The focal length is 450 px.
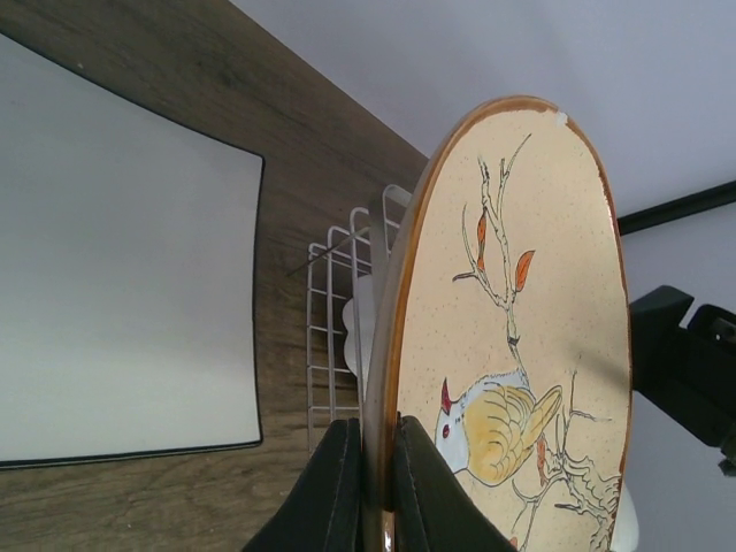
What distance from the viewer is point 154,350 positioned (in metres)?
0.25

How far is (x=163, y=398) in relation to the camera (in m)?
0.24

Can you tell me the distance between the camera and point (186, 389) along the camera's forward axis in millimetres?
255

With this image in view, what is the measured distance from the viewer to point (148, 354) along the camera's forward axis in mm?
243

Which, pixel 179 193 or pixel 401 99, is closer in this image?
pixel 179 193

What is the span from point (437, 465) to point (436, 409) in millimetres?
53

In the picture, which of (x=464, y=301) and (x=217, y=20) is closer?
(x=464, y=301)

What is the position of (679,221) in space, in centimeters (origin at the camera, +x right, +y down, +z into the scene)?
(56.8, -10.9, 82.7)

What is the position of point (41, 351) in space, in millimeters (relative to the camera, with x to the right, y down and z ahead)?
(-152, 33, 205)

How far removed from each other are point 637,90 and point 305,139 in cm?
41.9

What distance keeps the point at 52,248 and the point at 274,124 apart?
0.24 m

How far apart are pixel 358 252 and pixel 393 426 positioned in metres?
0.38

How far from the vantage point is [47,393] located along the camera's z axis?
0.20 metres

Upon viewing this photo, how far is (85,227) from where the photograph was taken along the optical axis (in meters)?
0.24

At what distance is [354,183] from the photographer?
0.49 m

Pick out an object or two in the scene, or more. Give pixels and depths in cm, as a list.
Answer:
- beige floral round plate [518,311]: 15.9 cm
- white square plate [115,263]: 24.3 cm

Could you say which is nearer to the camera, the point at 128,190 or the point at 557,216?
the point at 557,216

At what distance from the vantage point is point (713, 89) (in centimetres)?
55.5
